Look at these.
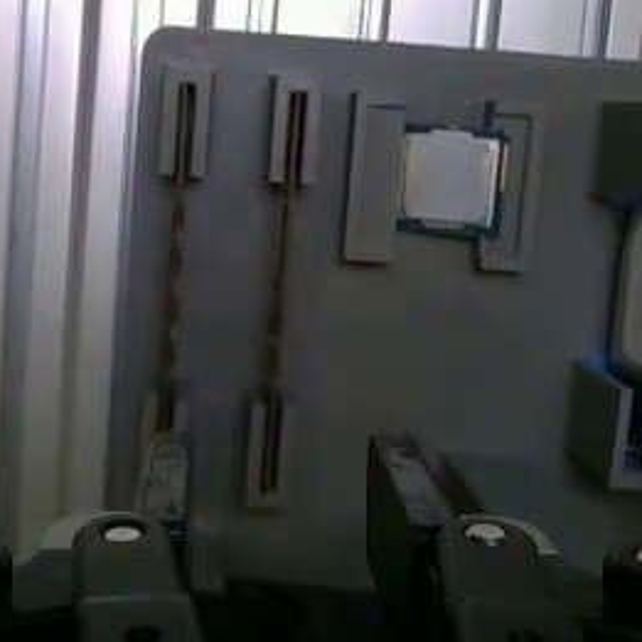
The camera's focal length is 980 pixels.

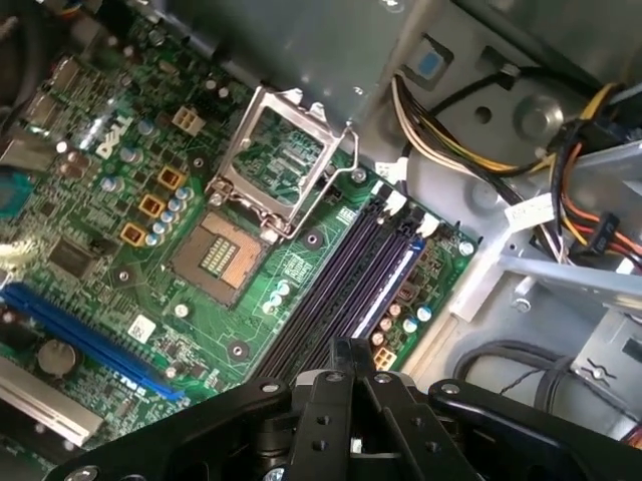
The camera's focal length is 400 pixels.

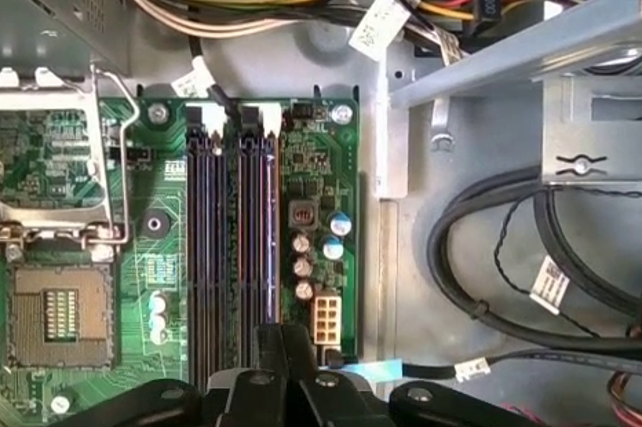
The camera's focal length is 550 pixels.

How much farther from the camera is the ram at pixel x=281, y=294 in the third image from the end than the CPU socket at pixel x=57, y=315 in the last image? 12.2 centimeters
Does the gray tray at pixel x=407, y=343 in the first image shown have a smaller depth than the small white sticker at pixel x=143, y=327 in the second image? no
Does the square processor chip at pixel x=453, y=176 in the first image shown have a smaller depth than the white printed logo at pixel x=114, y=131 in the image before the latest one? no
